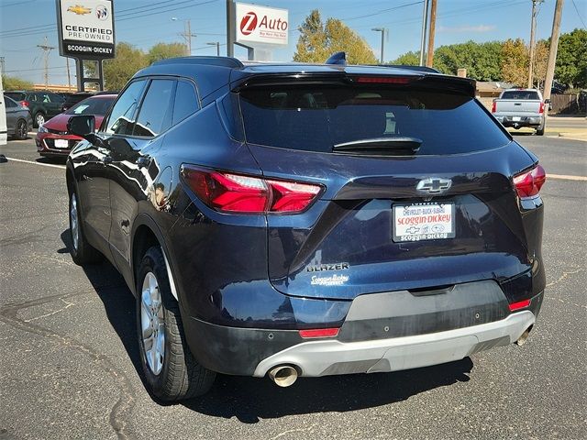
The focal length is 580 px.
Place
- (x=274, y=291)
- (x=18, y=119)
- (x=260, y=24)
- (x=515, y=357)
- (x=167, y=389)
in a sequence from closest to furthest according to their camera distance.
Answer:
1. (x=274, y=291)
2. (x=167, y=389)
3. (x=515, y=357)
4. (x=18, y=119)
5. (x=260, y=24)

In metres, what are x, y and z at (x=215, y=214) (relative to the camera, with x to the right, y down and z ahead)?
(-0.34, -0.03, 2.51)

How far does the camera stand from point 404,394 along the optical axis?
3240 mm

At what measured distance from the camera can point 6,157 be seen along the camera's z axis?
14.9 m

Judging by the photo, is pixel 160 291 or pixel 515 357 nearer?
pixel 160 291

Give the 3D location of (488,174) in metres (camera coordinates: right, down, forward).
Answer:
(0.93, -0.22, 2.77)

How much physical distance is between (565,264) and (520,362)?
99.4 inches

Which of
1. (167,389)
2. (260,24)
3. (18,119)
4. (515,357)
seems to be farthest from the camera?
(260,24)

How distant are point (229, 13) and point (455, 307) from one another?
2628cm

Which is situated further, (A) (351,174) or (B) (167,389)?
(B) (167,389)

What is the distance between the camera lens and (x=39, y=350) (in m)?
3.72

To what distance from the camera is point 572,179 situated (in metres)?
11.3

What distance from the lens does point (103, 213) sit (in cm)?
431

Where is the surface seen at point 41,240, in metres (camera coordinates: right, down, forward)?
(-2.86, 0.23, 6.57)

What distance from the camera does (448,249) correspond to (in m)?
2.70

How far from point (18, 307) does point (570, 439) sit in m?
3.88

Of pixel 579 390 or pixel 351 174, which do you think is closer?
pixel 351 174

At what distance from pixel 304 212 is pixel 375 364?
760 mm

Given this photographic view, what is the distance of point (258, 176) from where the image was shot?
8.05ft

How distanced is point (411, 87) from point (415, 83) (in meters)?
0.03

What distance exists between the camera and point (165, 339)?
2.91m

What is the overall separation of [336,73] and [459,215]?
0.90 metres

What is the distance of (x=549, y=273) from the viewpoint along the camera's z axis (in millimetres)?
5469
